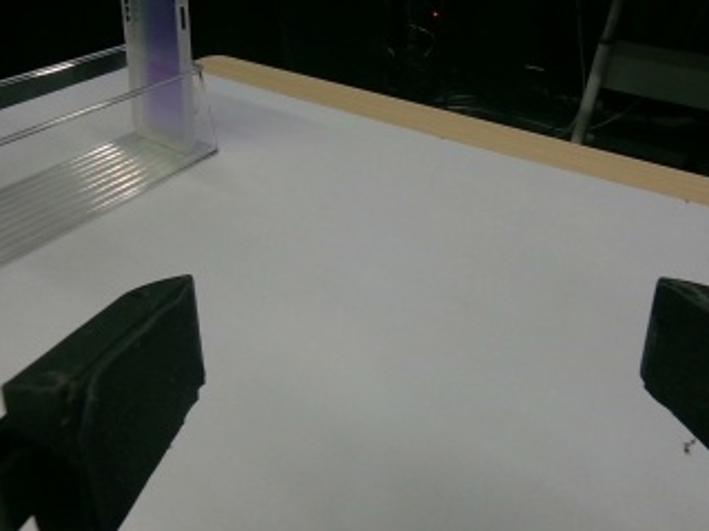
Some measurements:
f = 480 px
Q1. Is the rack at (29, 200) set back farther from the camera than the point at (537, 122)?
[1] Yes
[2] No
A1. [2] No

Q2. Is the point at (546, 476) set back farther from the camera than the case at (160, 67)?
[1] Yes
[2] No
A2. [2] No

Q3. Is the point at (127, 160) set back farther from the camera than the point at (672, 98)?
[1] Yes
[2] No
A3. [2] No

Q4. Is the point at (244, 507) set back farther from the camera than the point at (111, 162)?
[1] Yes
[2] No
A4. [2] No

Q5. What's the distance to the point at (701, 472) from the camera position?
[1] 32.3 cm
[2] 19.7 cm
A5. [2] 19.7 cm

